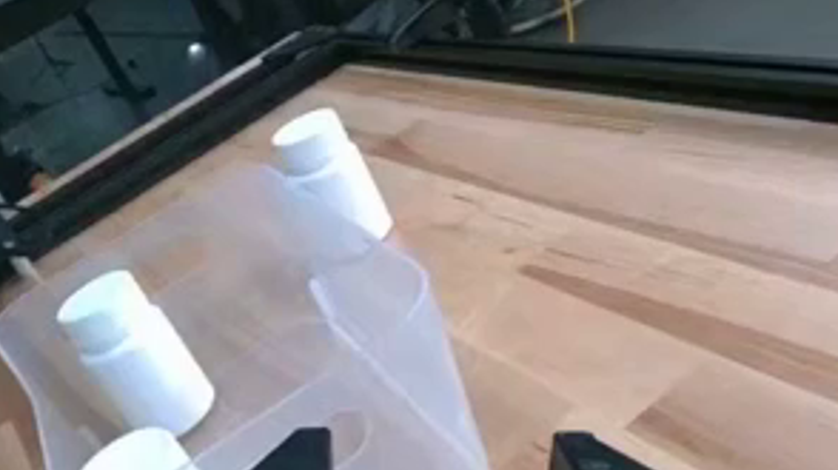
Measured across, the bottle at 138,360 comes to 1.5 in.
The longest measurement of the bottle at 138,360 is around 3.0 in.
